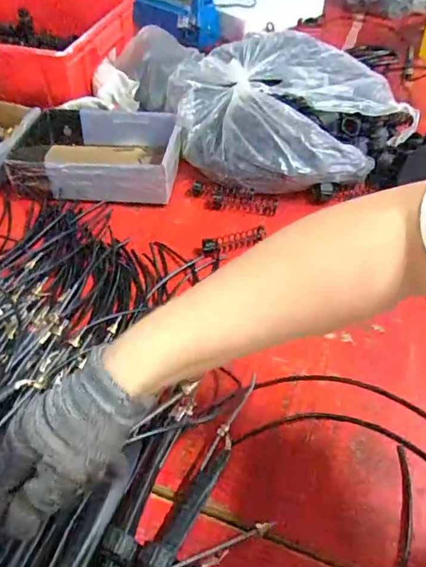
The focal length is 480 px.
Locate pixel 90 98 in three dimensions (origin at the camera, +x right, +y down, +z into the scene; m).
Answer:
(-0.217, -0.327, 0.809)

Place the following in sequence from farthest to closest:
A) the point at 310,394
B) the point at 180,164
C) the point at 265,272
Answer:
1. the point at 180,164
2. the point at 310,394
3. the point at 265,272

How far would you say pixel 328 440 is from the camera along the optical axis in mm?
473

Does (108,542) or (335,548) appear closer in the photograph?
(108,542)

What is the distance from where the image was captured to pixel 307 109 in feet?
2.403

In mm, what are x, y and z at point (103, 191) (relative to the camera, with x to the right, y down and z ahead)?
(-164, -138, 693)

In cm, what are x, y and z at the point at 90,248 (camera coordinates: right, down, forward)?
(-16.9, -4.9, 63.9)

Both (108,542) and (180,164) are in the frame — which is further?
(180,164)

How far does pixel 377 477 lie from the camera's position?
454 mm

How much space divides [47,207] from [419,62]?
765mm

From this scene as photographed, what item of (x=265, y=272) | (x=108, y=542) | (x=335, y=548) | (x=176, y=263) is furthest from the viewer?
(x=176, y=263)

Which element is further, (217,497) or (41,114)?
(41,114)

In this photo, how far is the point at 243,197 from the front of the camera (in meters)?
0.696

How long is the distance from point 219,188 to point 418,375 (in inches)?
14.42

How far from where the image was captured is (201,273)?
613 mm

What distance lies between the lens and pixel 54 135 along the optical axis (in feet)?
2.606

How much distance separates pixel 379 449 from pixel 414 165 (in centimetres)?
45.2

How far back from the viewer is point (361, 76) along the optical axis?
0.805 m

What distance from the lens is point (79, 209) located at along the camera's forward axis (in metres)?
0.692

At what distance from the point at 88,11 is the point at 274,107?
1.952 feet

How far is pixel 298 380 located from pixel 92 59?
667 millimetres

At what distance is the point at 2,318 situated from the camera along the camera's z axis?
491 mm

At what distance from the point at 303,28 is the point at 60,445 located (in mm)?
1186
